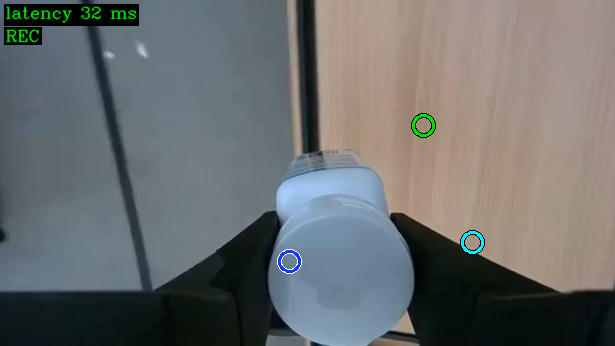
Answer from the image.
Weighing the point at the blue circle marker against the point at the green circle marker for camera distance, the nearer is the point at the blue circle marker.
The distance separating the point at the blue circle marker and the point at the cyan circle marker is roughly 180 millimeters.
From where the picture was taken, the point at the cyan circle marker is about 214 millimeters away.
